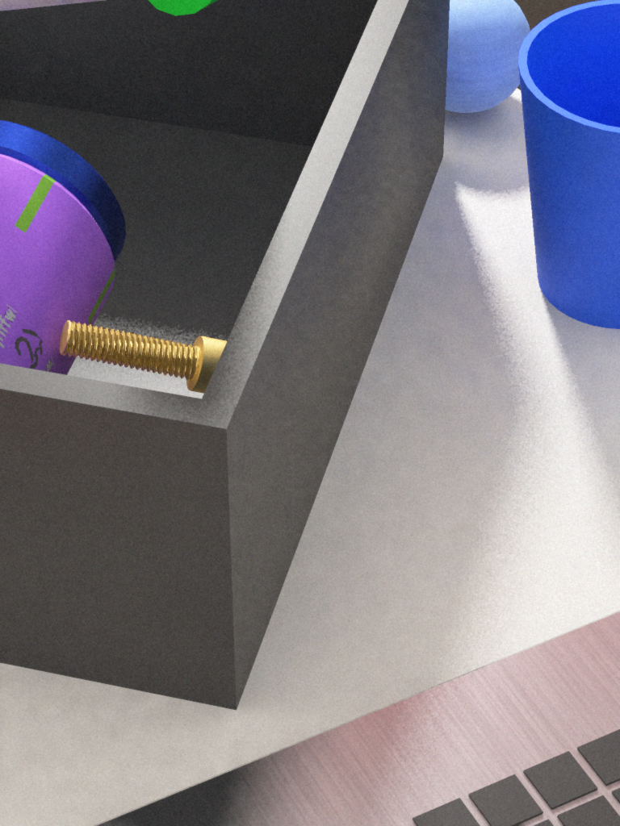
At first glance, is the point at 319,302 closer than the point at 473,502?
Yes

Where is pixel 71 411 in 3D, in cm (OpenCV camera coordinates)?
(-6.8, 0.0, 69.1)

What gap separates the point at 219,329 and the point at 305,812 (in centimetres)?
23.2

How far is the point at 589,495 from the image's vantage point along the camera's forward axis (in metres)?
0.830

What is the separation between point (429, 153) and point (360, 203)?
13.0cm

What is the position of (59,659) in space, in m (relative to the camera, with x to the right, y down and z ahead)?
(-0.079, 0.078, 0.766)

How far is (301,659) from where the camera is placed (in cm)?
77.6

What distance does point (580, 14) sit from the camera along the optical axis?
2.882 feet

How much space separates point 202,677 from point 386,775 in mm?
68

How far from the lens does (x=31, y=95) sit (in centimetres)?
99.4

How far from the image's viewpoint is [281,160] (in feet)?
3.173

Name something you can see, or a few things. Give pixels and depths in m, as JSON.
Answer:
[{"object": "bolt", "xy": [144, 352], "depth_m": 0.798}]

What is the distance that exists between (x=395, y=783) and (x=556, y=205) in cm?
24.0

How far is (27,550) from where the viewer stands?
2.413 feet

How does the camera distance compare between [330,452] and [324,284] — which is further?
[330,452]

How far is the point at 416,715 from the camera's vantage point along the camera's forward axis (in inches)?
29.23

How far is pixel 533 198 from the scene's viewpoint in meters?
0.881

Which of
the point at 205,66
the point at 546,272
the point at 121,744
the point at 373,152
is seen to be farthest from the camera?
the point at 205,66
